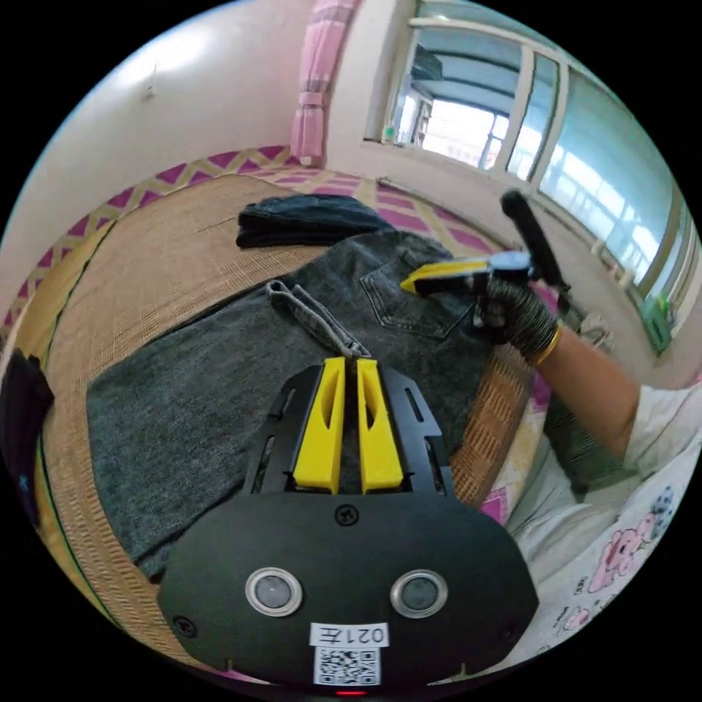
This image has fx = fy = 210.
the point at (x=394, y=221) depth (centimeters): 56.5
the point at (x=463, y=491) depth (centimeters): 16.5
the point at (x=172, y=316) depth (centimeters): 20.9
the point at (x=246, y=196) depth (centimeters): 54.5
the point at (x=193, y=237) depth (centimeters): 33.5
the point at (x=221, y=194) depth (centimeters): 57.4
